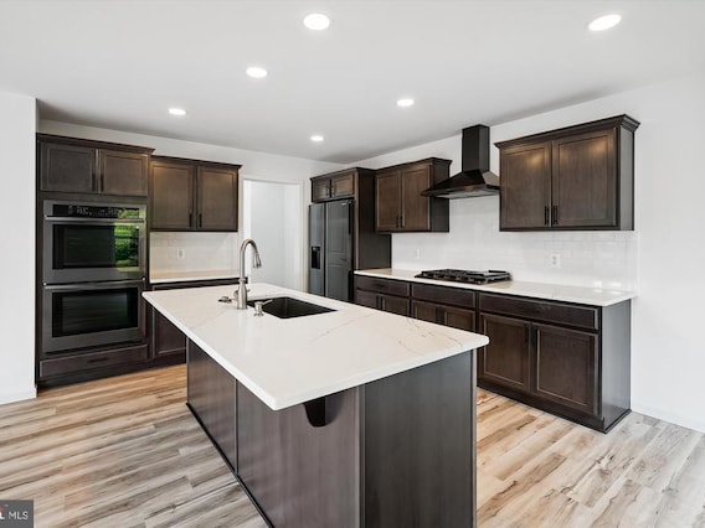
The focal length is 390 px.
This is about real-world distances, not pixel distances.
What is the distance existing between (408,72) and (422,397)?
2212mm

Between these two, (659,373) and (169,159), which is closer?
(659,373)

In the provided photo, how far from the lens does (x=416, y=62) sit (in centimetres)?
258

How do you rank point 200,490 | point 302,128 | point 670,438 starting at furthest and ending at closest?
point 302,128 → point 670,438 → point 200,490

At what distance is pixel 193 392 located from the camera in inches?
116

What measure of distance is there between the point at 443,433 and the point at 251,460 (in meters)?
1.04

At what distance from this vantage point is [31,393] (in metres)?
3.20

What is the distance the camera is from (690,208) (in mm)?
2773

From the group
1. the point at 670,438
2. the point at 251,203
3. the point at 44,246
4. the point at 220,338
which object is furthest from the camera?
the point at 251,203

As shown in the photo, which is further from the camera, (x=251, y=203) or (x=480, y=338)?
(x=251, y=203)

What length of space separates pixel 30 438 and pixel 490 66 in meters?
3.94

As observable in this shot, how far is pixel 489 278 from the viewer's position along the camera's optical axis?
3.62 m

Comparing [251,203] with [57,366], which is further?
[251,203]

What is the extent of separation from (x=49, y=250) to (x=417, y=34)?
11.1 ft

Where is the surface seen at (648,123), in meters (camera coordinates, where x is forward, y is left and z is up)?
(2.96, -2.20, 1.05)

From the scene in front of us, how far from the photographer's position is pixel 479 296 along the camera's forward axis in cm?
340

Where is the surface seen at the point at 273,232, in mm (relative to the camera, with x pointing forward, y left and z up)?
(7134, 1441, 577)

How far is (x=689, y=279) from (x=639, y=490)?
1.53m

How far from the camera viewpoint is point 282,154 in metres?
5.29

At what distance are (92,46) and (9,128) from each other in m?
1.39

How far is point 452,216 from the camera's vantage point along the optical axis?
4.45m

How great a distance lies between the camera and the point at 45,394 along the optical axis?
3280mm

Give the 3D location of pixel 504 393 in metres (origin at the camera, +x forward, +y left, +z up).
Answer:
(3.35, -1.29, -1.10)
